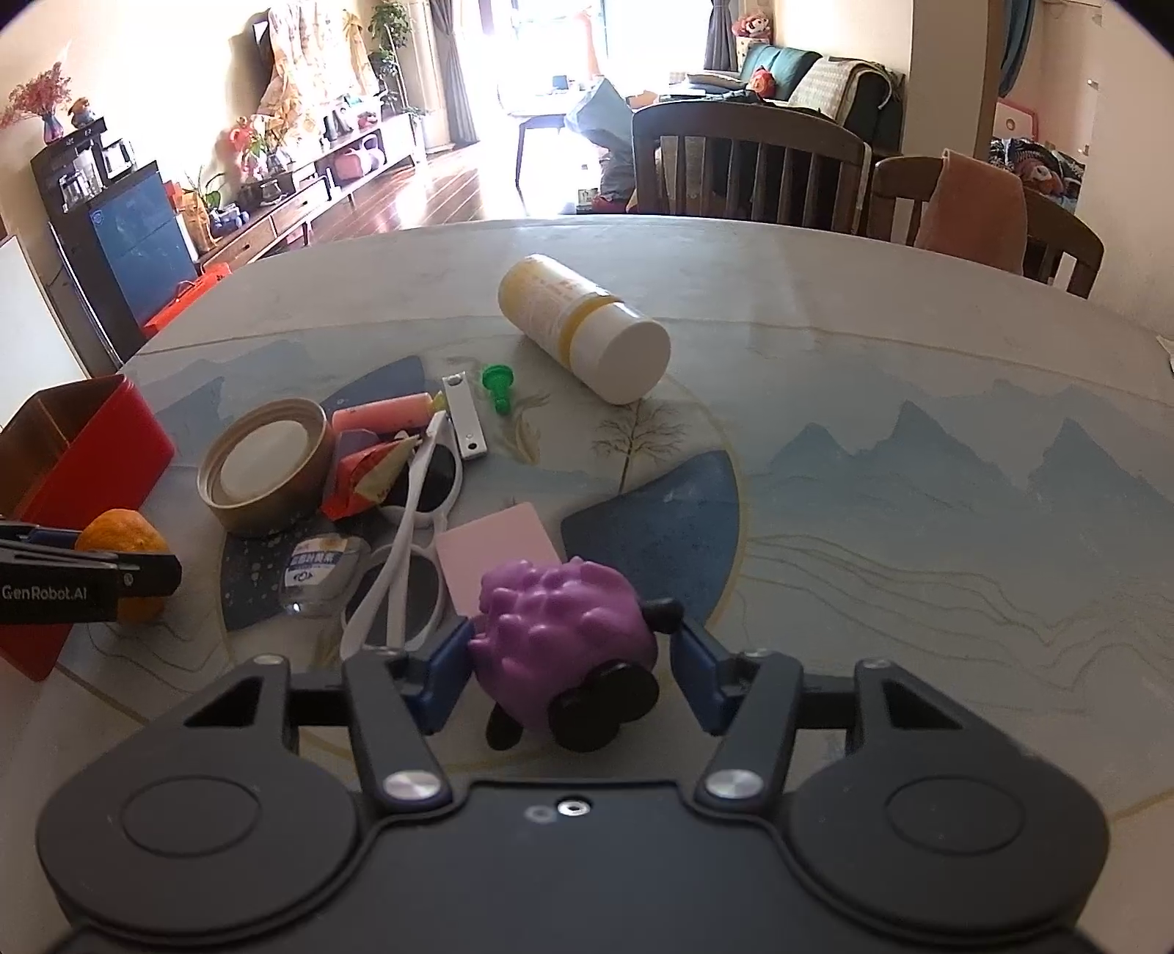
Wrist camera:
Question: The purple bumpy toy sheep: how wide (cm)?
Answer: 4.5 cm

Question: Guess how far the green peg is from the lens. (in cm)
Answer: 27.5 cm

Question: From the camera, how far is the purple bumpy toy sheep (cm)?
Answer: 12.2 cm

